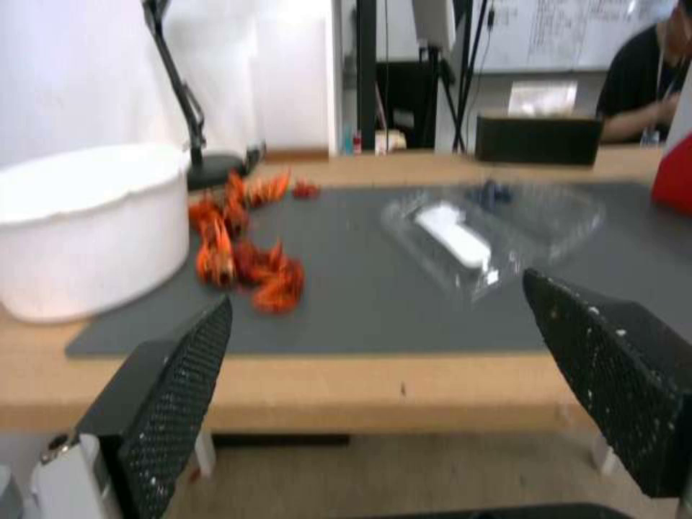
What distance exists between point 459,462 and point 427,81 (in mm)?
1714

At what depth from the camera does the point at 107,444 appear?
0.066m

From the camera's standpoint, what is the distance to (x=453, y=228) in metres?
0.425

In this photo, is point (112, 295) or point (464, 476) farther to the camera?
point (464, 476)

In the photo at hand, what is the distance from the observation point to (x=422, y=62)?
2251 millimetres

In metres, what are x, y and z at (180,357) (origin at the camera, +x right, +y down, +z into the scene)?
(-0.040, 0.017, 0.086)

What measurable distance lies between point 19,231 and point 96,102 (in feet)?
2.163

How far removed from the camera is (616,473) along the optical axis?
1071 mm

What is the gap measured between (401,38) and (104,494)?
8.955 ft

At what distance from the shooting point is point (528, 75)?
253.4 cm

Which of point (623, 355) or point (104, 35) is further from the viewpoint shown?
point (104, 35)

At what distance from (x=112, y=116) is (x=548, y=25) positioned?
2.690m

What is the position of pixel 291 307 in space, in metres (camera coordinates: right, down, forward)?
(-0.052, 0.032, 0.350)

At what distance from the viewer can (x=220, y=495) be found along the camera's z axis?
1052mm

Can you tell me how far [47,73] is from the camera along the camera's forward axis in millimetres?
793

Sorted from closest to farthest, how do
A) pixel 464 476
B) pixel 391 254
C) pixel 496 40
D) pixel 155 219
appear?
pixel 155 219 → pixel 391 254 → pixel 464 476 → pixel 496 40

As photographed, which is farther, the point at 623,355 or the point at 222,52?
the point at 222,52

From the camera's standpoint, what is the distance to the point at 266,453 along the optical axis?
1156 mm

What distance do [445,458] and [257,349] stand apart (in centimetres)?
99.9

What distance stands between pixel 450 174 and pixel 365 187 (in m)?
0.184

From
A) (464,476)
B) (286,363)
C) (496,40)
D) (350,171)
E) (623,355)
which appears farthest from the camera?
(496,40)

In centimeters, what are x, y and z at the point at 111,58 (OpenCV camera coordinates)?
(-52.4, -34.9, 78.4)

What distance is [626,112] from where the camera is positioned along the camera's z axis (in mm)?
1757
